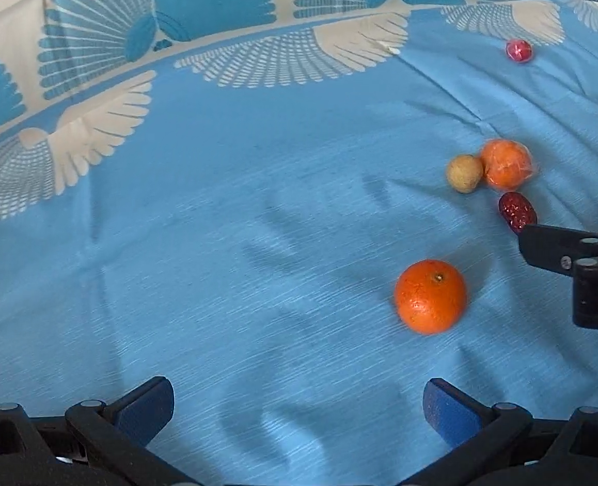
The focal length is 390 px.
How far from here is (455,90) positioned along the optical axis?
0.309 metres

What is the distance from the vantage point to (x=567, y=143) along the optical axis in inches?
10.20

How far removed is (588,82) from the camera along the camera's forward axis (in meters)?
0.324

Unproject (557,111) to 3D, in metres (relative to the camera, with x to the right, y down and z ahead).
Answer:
(0.240, -0.132, 0.288)

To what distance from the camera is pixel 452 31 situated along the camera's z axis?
1.249 ft

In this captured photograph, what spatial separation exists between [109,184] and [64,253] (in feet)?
0.223

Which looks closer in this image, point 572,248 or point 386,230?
point 572,248

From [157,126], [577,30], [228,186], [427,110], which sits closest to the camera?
[228,186]

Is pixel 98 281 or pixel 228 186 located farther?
pixel 228 186

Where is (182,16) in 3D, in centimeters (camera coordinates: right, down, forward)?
(-12.5, -25.1, 35.5)

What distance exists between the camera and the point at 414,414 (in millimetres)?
161

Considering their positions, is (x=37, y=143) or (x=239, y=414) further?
(x=37, y=143)

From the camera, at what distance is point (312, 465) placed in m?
0.151

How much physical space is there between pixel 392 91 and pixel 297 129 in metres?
0.096

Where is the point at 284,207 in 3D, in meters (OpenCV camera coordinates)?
(-0.009, -0.023, 0.247)

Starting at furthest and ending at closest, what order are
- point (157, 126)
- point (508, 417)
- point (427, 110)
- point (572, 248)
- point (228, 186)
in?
point (157, 126) > point (427, 110) > point (228, 186) > point (572, 248) > point (508, 417)

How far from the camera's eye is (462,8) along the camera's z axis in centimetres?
42.7

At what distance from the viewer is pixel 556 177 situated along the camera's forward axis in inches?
9.50

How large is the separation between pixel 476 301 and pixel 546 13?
53.7 cm

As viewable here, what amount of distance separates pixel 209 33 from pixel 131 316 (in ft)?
1.072

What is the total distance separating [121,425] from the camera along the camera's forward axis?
0.090 meters

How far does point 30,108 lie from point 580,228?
526mm

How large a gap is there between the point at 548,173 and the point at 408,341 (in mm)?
180
